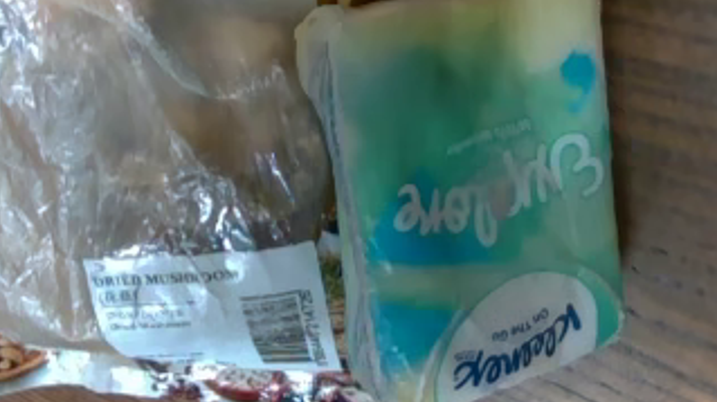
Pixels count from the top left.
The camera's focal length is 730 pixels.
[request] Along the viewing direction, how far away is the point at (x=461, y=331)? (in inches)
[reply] Around 5.0 in
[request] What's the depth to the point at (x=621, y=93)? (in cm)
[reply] Around 14.4 cm
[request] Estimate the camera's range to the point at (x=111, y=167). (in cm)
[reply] Around 14.2 cm
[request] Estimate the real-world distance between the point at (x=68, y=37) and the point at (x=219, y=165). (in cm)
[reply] Around 3.5 cm
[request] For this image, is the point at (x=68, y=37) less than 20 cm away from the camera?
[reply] Yes
